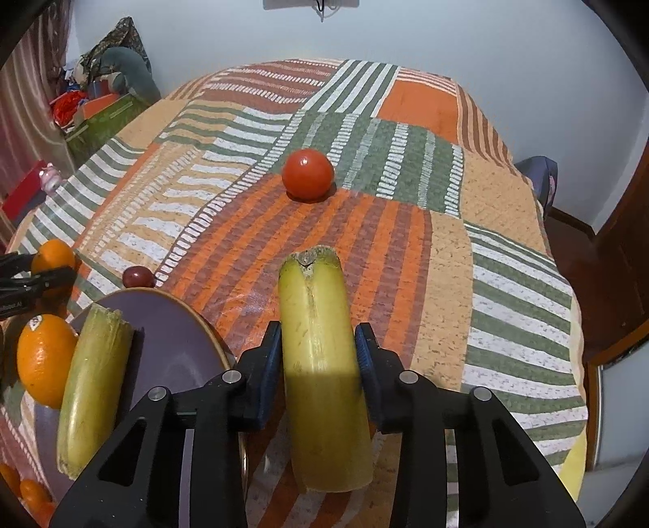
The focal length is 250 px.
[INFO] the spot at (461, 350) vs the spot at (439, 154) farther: the spot at (439, 154)
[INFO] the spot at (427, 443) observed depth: 2 inches
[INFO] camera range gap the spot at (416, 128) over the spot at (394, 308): 4 inches
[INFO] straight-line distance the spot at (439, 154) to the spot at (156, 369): 13 inches
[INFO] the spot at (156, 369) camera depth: 5 inches
